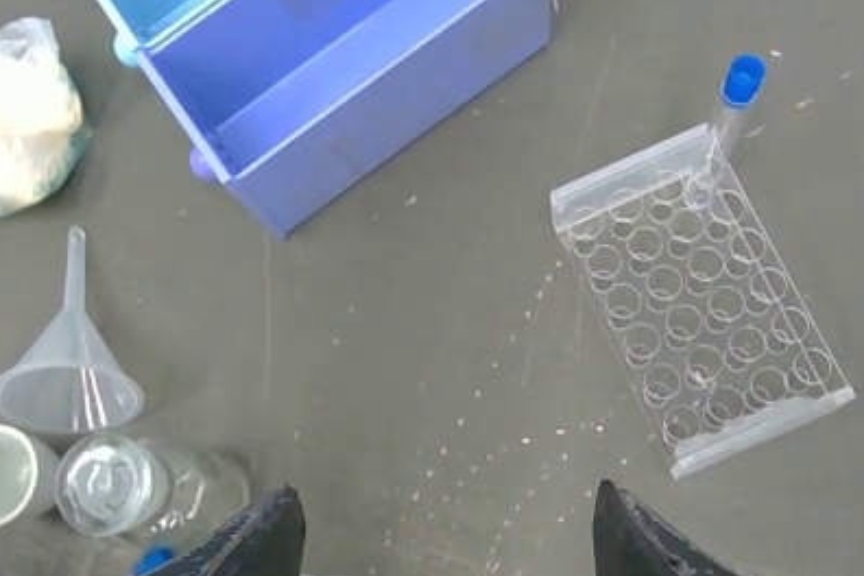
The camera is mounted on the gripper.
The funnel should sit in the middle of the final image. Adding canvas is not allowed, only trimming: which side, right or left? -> right
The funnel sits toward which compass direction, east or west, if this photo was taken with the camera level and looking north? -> west
